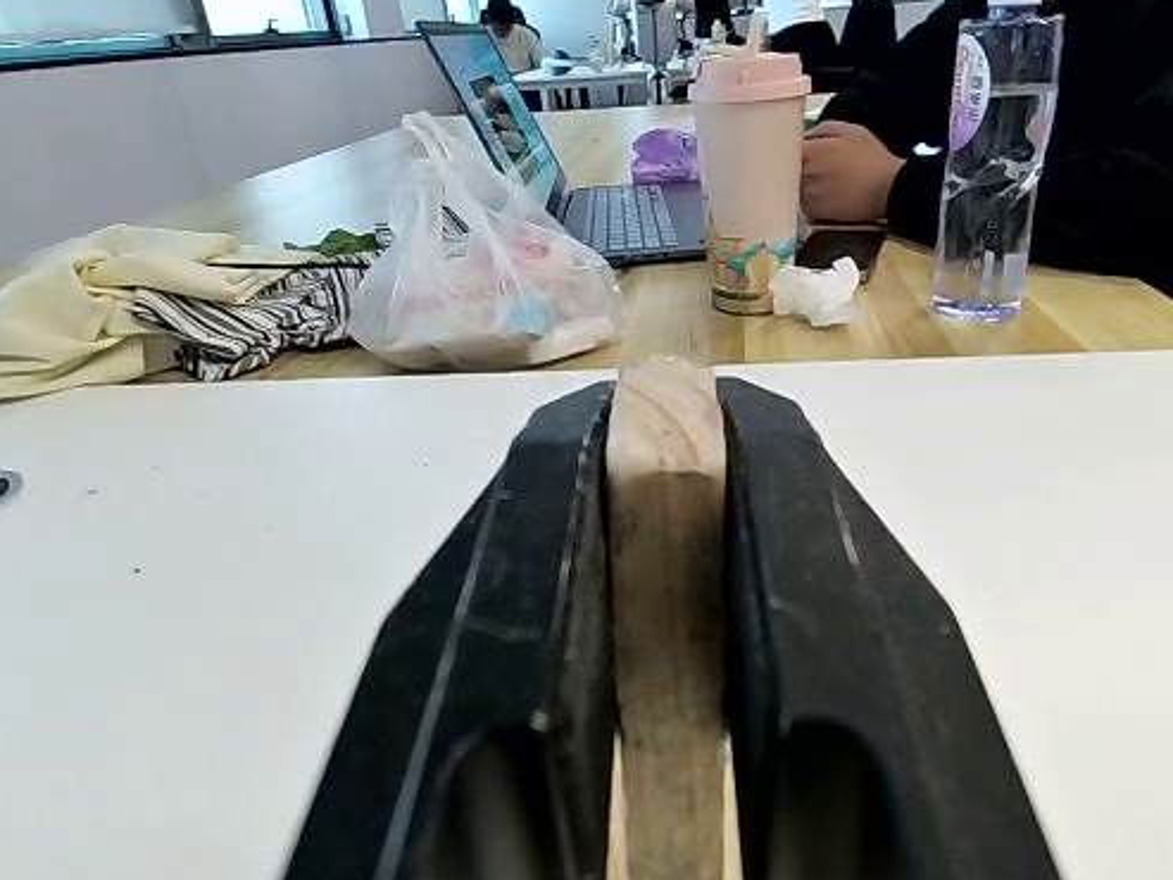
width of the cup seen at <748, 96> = 0.069 m
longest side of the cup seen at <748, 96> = 0.187 m
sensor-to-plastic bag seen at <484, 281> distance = 0.496 m
